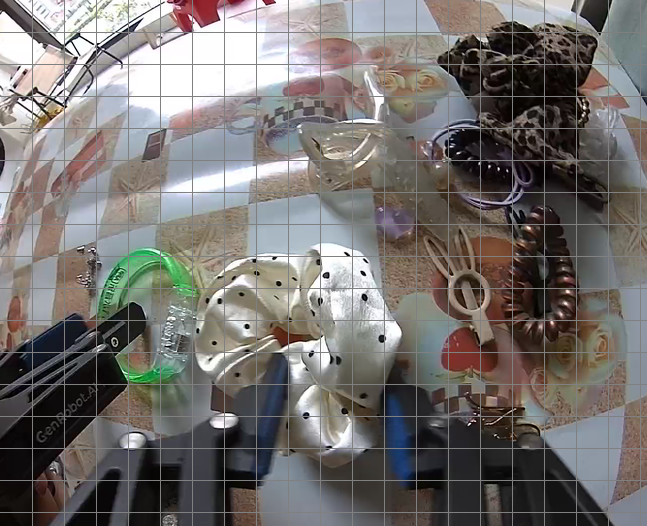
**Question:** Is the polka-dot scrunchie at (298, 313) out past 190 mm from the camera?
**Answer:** No.

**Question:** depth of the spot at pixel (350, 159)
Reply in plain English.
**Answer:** Judging by eye, the spot at pixel (350, 159) is 133 mm from the camera.

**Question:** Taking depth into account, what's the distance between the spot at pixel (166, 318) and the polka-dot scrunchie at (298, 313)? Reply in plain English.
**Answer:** The spot at pixel (166, 318) and the polka-dot scrunchie at (298, 313) are 90 mm apart.

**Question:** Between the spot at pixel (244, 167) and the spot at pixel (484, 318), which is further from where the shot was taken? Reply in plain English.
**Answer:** Comparing the spot at pixel (244, 167) and the spot at pixel (484, 318), the more distant object is the spot at pixel (244, 167).

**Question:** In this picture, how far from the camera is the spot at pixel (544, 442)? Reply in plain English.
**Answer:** Looking through the camera, the spot at pixel (544, 442) is about 58 mm away.

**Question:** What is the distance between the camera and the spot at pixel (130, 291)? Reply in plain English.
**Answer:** The range from the camera to the spot at pixel (130, 291) is 171 mm.

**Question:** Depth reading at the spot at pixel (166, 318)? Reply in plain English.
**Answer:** The spot at pixel (166, 318) is at a depth of 159 mm.

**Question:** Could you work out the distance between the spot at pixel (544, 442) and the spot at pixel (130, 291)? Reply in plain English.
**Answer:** distance from the spot at pixel (544, 442) to the spot at pixel (130, 291) is roughly 218 mm

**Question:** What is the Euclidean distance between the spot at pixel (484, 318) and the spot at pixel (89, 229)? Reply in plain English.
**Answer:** A string stretched from the spot at pixel (484, 318) to the spot at pixel (89, 229) would measure 274 mm.

